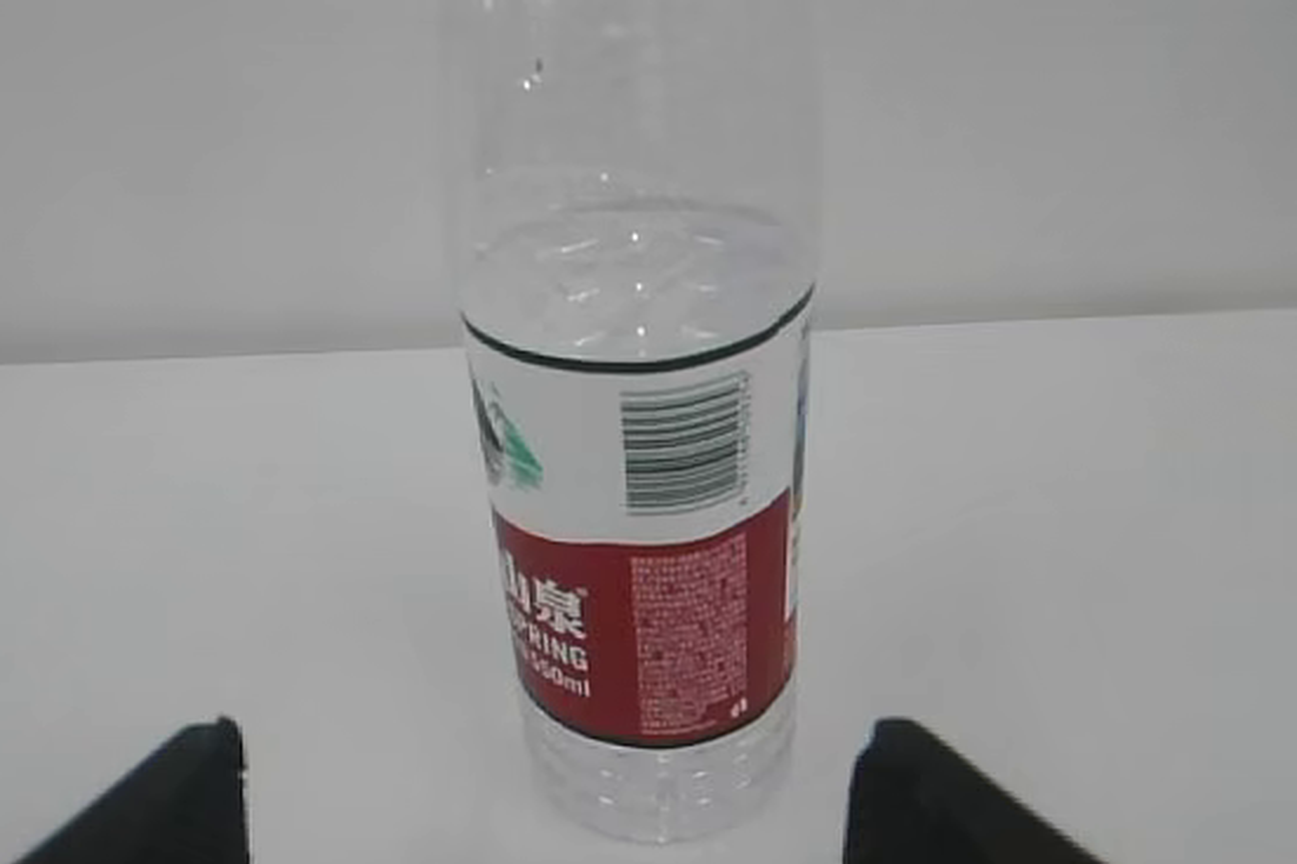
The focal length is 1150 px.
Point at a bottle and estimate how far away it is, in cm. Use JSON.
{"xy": [634, 187], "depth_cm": 18.0}
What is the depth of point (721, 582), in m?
0.218
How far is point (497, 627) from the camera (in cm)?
32.6
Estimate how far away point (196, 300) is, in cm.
47.2
